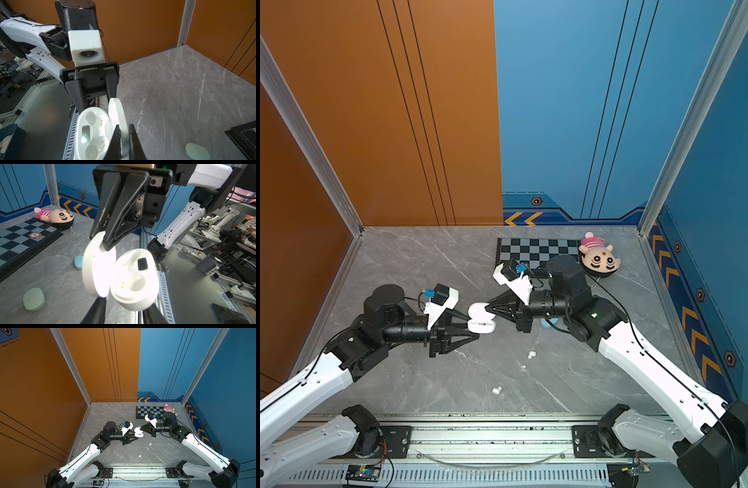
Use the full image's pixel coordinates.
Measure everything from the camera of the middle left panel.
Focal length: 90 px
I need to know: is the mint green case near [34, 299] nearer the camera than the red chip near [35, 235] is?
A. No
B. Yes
B. Yes
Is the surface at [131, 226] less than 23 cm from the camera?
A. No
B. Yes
B. Yes
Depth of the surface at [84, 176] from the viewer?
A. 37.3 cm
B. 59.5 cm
B. 59.5 cm
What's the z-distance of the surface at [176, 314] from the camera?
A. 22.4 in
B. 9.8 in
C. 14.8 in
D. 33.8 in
C. 14.8 in
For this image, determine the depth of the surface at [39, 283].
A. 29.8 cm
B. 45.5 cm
A. 29.8 cm
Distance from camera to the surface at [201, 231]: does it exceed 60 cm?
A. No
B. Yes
B. Yes
